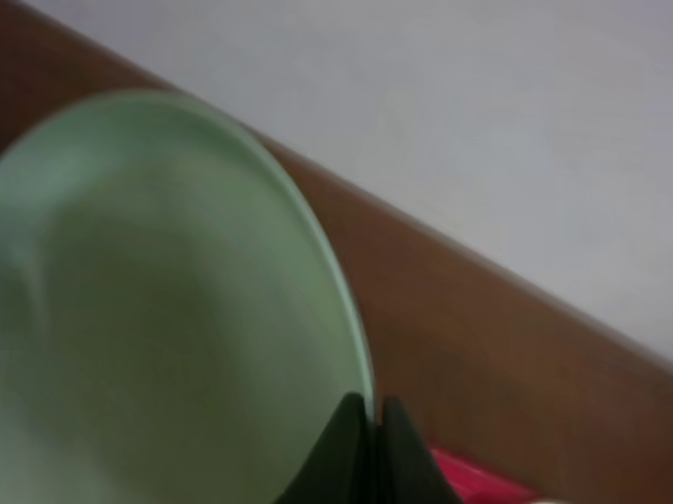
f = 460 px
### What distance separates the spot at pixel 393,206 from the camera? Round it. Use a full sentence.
The estimated depth of the spot at pixel 393,206 from the camera is 53 cm.

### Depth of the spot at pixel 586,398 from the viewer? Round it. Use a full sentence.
The depth of the spot at pixel 586,398 is 50 cm.

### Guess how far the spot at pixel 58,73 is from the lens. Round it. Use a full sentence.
The camera is separated from the spot at pixel 58,73 by 46 cm.

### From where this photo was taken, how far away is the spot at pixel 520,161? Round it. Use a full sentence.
The spot at pixel 520,161 has a depth from the camera of 45 cm.

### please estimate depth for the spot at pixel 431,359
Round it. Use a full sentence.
Looking through the camera, the spot at pixel 431,359 is about 44 cm away.

